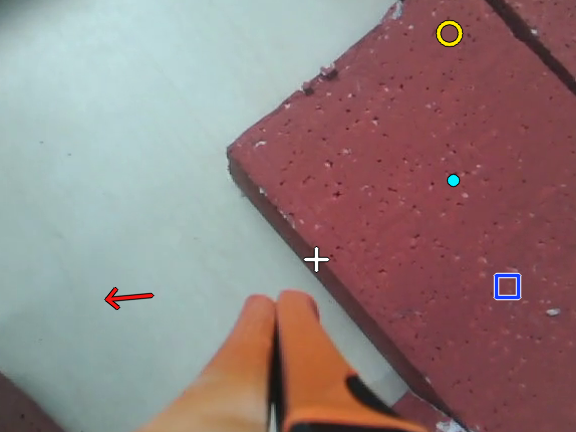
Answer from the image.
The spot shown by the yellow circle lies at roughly 0.193 meters from the camera.
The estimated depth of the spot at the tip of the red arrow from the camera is 0.214 meters.
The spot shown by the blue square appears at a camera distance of 0.181 meters.
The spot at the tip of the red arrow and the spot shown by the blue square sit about 0.160 meters from each other.
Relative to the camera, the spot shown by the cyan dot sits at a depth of 0.185 meters.
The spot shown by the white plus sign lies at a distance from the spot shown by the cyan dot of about 0.059 meters.
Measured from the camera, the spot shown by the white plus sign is 0.186 meters away.
